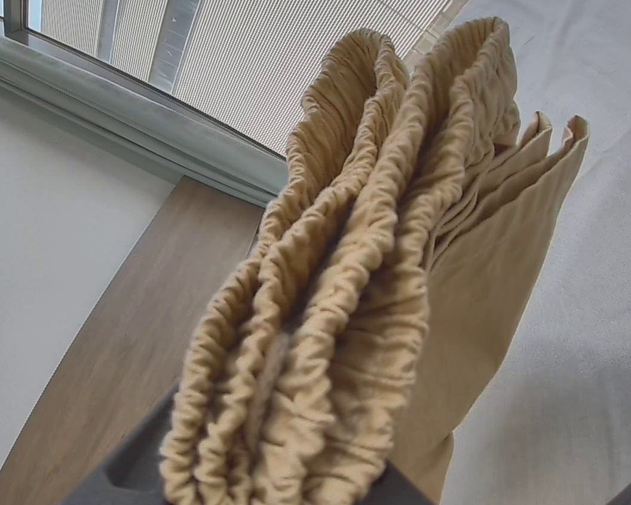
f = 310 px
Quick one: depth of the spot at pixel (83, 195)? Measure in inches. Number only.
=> 38.7
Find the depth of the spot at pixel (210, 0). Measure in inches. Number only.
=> 30.2
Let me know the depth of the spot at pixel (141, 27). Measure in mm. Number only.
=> 835
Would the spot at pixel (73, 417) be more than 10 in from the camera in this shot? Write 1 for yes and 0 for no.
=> 1
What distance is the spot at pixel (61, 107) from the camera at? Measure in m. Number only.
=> 0.925
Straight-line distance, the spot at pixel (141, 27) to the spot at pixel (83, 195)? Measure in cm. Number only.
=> 70.3
